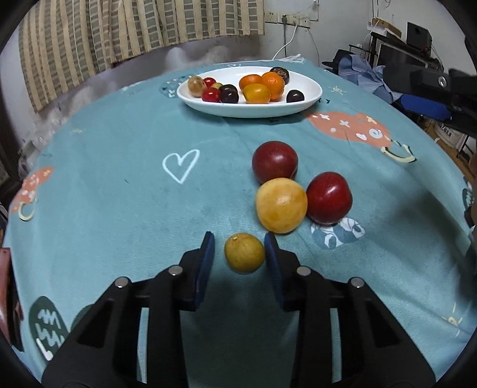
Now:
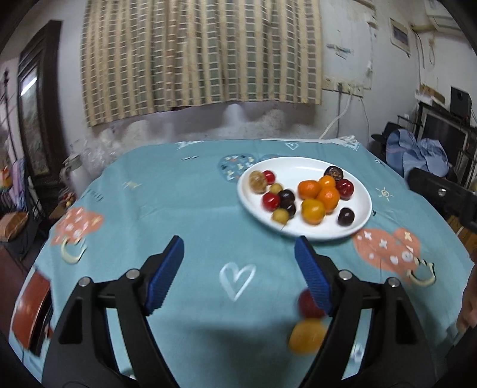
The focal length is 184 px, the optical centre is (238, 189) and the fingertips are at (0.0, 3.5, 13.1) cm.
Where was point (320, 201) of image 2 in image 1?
[263, 84]
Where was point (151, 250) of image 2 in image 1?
[94, 170]
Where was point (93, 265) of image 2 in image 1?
[43, 211]
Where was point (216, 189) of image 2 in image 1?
[158, 104]
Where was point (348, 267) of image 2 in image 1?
[308, 138]
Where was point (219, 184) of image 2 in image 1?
[160, 100]
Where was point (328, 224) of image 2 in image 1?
[276, 103]
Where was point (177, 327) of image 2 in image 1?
[119, 238]
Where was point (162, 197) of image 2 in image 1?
[107, 126]
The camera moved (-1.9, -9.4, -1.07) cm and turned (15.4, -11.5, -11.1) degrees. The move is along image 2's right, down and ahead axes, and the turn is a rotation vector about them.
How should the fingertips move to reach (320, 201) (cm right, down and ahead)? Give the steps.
Match in image 1: (263, 84)
Lens distortion: too large to triangulate
Depth by eye ≈ 28.4 cm
Right of the camera ≈ 13.7 cm
Down from the camera ≈ 1.9 cm
Offset = (right, down, depth) - fingertips = (13.7, 1.9, 28.4) - (0.0, 3.5, 13.1) = (13.7, -1.6, 15.3) cm
Would the fingertips close on that exact spot? no
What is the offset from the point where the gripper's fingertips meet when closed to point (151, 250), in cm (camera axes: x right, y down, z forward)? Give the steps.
Match in image 1: (94, 170)
Lens distortion: too large to triangulate
Depth by eye ≈ 24.1 cm
Right of the camera ≈ -13.0 cm
Down from the camera ≈ 9.1 cm
Offset = (right, down, depth) - fingertips = (-13.0, 9.1, 24.1) - (0.0, 3.5, 13.1) = (-13.0, 5.6, 11.0) cm
Would the fingertips close on that exact spot? no
